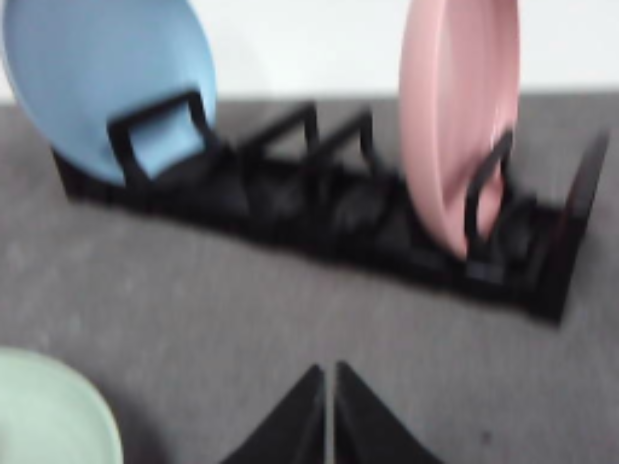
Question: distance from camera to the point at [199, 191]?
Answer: About 465 millimetres.

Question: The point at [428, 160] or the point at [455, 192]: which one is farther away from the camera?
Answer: I'd go with the point at [455, 192].

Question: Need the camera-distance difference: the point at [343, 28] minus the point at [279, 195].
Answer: About 279 millimetres.

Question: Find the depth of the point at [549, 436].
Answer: It's roughly 244 millimetres from the lens.

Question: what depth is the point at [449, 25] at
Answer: 334 millimetres from the camera.

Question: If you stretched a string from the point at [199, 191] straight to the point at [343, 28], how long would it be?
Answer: Around 327 millimetres.

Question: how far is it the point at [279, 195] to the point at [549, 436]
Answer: Close to 233 millimetres.

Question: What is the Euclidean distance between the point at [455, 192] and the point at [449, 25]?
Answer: It's about 104 millimetres.

